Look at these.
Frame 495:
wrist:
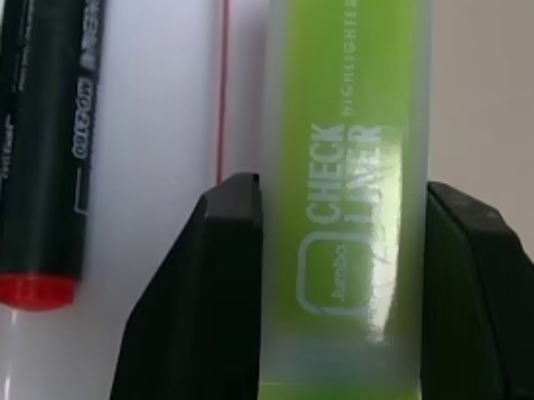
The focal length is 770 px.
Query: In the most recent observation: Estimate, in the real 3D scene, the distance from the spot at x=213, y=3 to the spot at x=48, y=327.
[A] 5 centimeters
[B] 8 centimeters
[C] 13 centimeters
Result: B
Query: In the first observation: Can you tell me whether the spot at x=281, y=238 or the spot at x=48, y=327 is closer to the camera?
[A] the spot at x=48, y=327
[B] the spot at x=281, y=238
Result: B
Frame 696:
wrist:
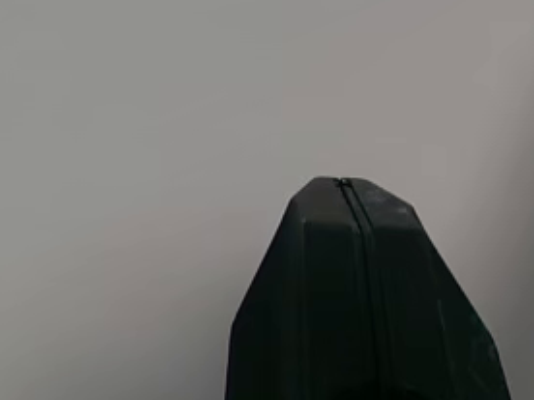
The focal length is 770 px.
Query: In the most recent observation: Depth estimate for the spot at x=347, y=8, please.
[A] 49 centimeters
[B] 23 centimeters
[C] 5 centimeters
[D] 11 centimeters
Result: B
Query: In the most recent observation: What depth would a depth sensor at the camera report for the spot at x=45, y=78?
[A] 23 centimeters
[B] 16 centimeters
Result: A
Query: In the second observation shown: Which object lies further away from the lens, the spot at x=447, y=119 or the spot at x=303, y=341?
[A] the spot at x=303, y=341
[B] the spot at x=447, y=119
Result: B
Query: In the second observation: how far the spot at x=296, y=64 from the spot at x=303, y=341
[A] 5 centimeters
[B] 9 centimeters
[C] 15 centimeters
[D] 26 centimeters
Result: C
